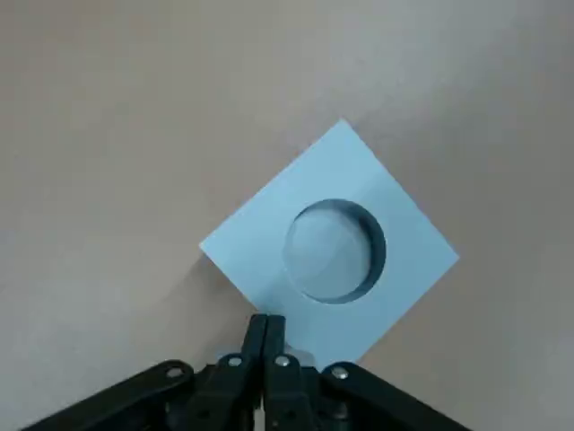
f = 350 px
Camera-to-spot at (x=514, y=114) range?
about 27 cm
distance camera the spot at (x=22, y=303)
about 22 cm
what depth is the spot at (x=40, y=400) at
about 22 cm
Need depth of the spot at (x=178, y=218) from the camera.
about 24 cm
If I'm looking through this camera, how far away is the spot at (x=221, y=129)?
about 24 cm
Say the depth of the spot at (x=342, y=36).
about 25 cm
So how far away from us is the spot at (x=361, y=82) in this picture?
about 25 cm
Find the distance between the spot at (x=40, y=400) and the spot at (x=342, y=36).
about 32 cm
